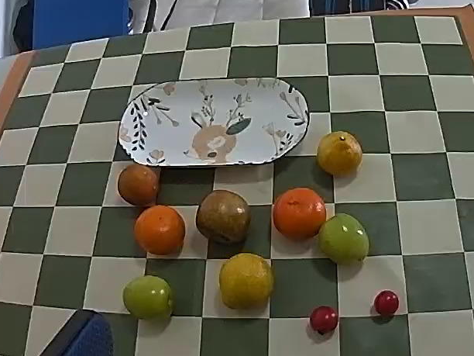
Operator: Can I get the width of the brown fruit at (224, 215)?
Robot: roughly 6.3 cm
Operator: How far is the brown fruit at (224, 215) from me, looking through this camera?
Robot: roughly 55.0 cm
